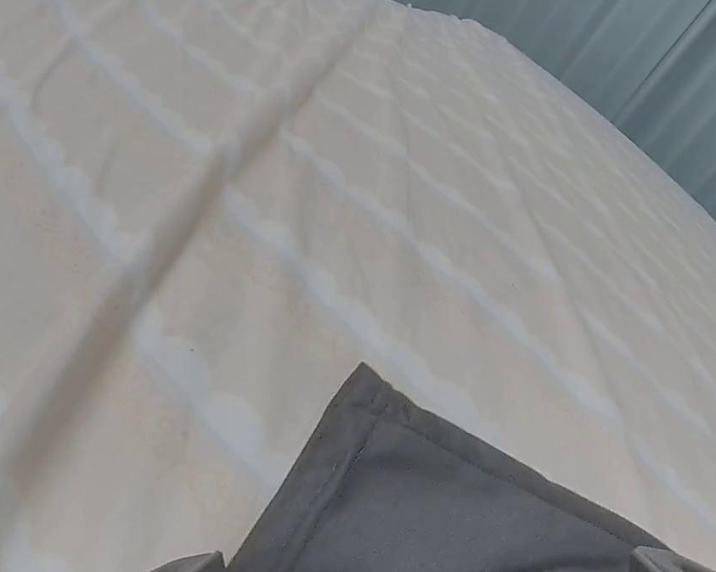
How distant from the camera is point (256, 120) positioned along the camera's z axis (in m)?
0.283

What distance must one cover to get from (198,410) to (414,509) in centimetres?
8.2

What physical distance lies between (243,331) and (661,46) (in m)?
1.437

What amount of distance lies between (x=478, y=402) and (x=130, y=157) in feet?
0.706

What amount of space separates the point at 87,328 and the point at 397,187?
0.206m

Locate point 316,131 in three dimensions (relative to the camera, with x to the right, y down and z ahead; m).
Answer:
(-0.030, -0.108, 0.306)

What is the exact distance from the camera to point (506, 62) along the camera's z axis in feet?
2.682

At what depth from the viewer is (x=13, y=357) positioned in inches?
5.19

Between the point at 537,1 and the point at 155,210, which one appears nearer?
the point at 155,210

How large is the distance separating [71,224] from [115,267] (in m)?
0.034

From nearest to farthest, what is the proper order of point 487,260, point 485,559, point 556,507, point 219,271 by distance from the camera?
point 485,559, point 556,507, point 219,271, point 487,260

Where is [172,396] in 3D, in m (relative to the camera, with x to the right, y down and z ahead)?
(-0.064, 0.036, 0.145)

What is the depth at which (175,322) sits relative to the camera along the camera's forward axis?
0.165m

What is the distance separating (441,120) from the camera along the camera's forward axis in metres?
0.416

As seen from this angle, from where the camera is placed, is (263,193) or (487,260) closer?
(263,193)

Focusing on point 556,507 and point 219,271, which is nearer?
point 556,507

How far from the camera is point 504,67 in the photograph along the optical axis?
0.769 meters

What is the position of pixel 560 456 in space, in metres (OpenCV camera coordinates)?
(0.097, 0.082, 0.188)

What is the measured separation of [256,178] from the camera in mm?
244

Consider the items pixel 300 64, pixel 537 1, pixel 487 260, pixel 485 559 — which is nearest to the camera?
pixel 485 559

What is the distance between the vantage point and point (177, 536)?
0.376 feet

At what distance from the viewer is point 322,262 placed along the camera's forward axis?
0.712 ft

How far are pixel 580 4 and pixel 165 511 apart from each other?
60.86 inches
